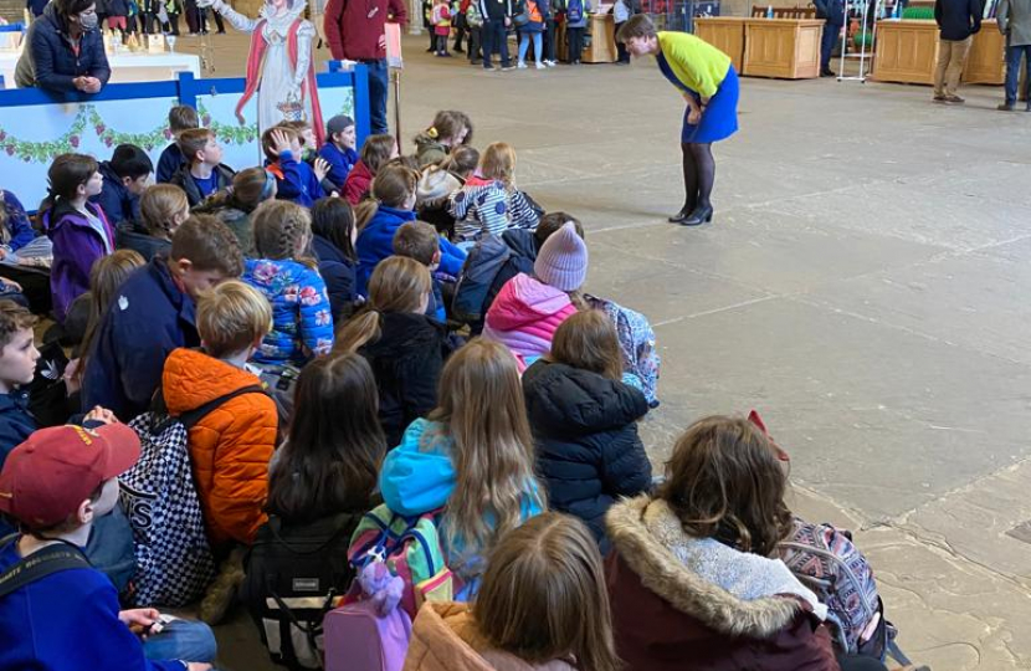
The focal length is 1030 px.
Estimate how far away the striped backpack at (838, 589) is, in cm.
250.0
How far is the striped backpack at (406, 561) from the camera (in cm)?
258.6
